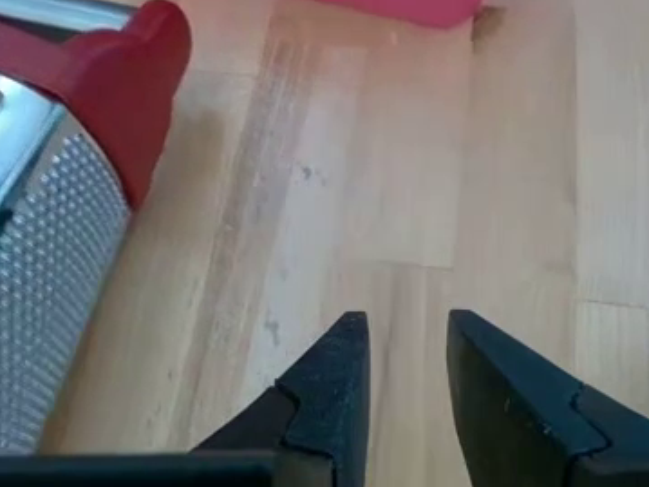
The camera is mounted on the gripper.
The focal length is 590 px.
In this image, the depth of the spot at pixel (178, 238) is roughly 24 centimetres.
The segment joining the spot at pixel (188, 227) and the spot at pixel (179, 127) has a length of 5 centimetres.
As far as I can tell, the spot at pixel (127, 33) is 20 centimetres from the camera.
The estimated distance from the spot at pixel (234, 372) to the spot at pixel (178, 238) is 6 centimetres.
The picture puts the spot at pixel (179, 127) at a depth of 26 centimetres.
